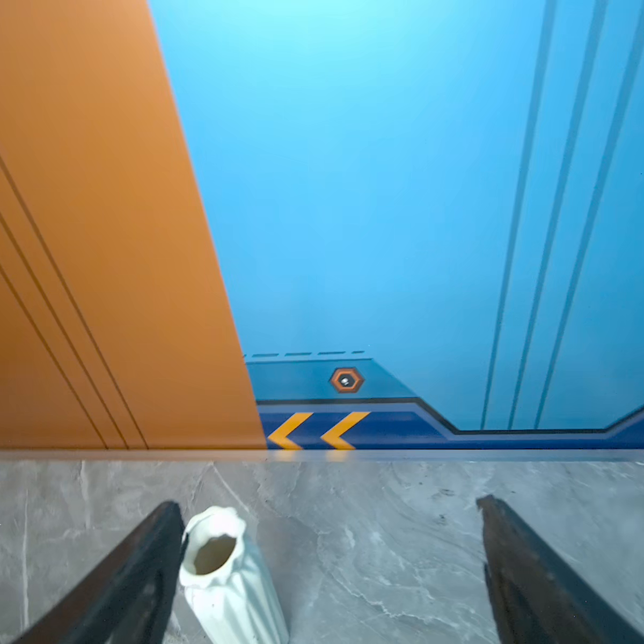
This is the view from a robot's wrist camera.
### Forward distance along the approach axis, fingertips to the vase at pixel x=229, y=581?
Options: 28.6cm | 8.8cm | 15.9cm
8.8cm

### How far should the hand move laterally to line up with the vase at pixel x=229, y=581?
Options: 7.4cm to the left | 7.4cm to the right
7.4cm to the left

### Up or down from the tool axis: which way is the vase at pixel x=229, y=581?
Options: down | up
down

